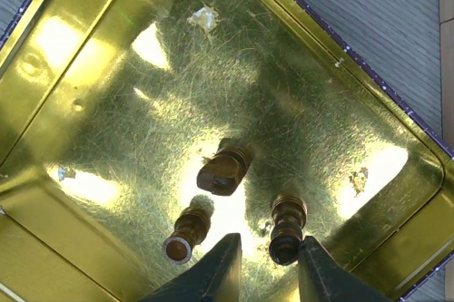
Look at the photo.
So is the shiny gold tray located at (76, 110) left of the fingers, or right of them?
It's left for the shiny gold tray located at (76, 110).
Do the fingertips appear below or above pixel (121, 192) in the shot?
The fingertips appear below pixel (121, 192) in the shot.
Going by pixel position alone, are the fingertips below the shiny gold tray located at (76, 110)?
Yes.
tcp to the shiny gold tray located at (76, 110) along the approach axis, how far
Around 6.9 cm to go.
